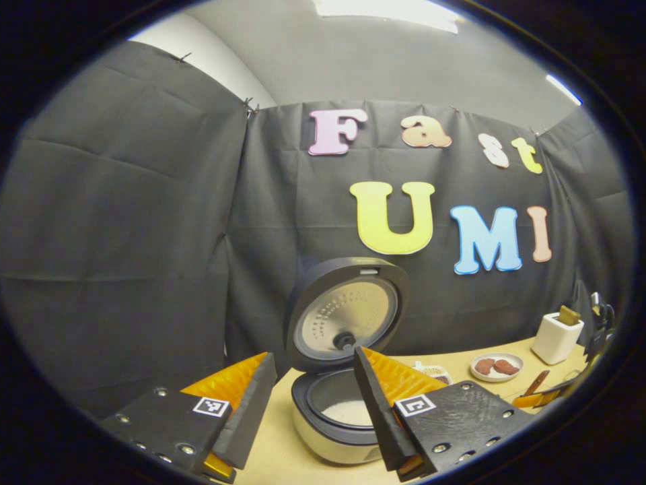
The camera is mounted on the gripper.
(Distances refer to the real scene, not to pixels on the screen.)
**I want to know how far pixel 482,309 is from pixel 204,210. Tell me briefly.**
approx 48.7 inches

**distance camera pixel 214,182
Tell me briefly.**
Roughly 31.4 inches from the viewpoint.

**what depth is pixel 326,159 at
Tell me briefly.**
Close to 34.8 inches.

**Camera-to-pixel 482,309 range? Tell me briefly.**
I'd estimate 27.0 inches.

